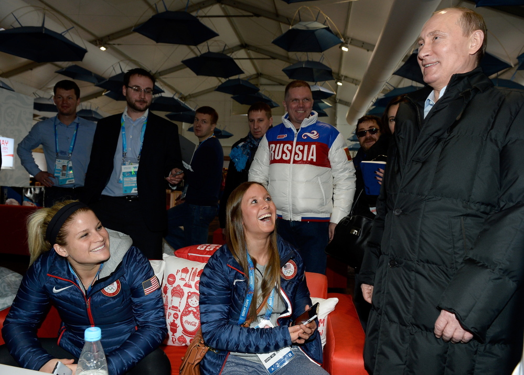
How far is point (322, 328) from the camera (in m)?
1.880
